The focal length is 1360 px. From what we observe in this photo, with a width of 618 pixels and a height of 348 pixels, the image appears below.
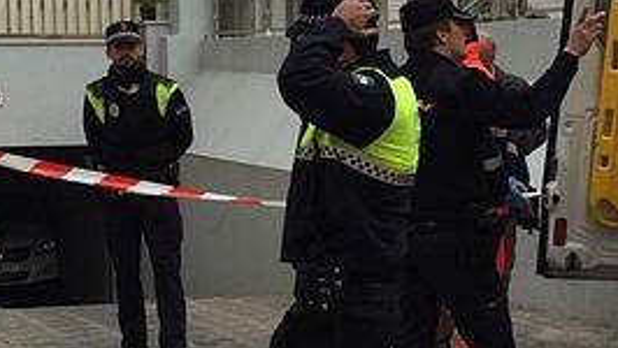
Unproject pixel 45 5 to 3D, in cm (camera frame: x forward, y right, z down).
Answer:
(1600, -308, -197)

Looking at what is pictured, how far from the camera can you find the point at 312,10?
14.1ft

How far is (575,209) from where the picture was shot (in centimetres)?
585

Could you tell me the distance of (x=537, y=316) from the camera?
916 centimetres

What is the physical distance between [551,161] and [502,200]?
0.29m

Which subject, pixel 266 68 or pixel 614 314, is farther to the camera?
pixel 266 68

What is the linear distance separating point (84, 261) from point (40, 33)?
150 inches

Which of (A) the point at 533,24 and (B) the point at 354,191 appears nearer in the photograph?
(B) the point at 354,191

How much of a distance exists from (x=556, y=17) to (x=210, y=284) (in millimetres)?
5900

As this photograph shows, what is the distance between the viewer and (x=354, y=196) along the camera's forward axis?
4.09m

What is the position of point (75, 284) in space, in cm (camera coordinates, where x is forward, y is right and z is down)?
(1857, -317, 150)

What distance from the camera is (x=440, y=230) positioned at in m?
5.16

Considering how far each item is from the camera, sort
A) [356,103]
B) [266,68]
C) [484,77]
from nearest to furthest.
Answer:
[356,103] < [484,77] < [266,68]

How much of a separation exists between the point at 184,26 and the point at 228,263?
3771 millimetres

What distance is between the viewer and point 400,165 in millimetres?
4158

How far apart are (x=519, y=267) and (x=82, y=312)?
3.19m

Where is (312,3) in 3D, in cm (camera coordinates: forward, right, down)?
(431, 1, -54)

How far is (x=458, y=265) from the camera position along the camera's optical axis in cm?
518

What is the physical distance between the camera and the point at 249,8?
52.2 feet

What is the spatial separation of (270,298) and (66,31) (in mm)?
6356

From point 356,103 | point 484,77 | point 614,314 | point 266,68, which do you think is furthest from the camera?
point 266,68

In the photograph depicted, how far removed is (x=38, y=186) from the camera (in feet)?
61.3

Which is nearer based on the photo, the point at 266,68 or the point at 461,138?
the point at 461,138
